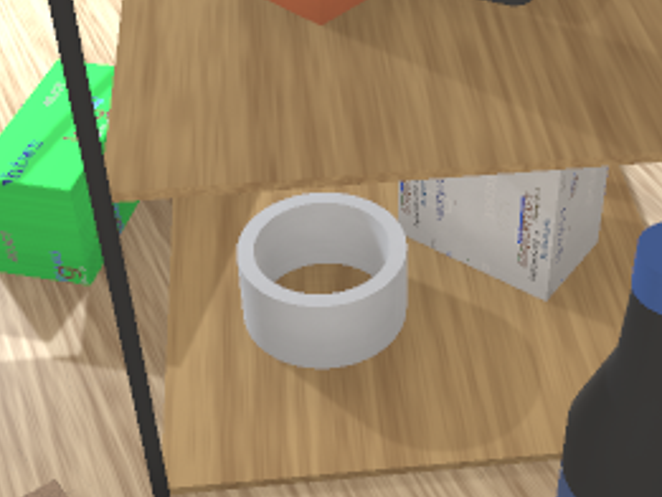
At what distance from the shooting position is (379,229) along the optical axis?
27.03 inches

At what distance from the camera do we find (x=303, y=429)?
635 millimetres

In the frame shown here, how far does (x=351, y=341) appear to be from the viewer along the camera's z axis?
0.655m

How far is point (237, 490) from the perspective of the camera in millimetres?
615

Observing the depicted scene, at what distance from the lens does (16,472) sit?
62.9 centimetres

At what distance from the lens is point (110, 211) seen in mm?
485

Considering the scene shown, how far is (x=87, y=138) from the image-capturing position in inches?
18.04

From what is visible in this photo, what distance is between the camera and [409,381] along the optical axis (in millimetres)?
657
